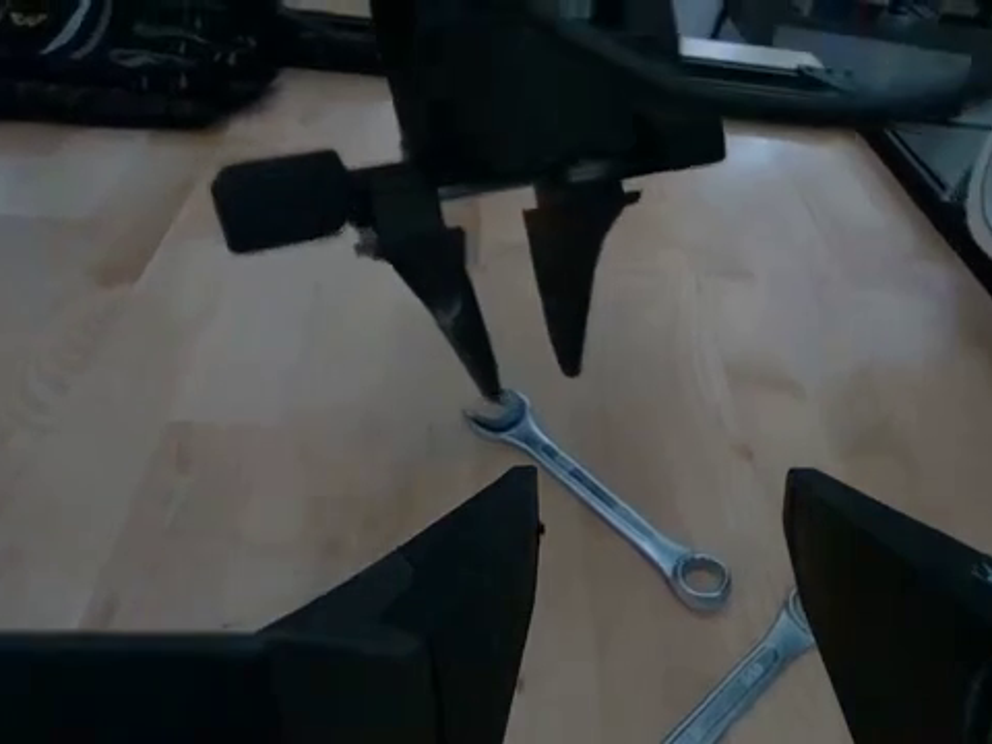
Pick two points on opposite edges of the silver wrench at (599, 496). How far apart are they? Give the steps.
Real span ≈ 12.6 cm
Endpoints: (499, 413), (725, 601)
Apparent span = sqrt((725 - 499)^2 + (601 - 413)^2) = 294 px
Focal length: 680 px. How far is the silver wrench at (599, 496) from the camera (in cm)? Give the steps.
Depth = focal length * real span / apparent span = 680 * 12.6 / 294 = 29.1 cm
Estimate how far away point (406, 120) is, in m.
0.232
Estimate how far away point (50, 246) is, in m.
0.342
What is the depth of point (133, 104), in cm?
42.5
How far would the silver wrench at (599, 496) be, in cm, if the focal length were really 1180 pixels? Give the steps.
Depth = focal length * real span / apparent span = 1180 * 12.6 / 294 = 50.6 cm
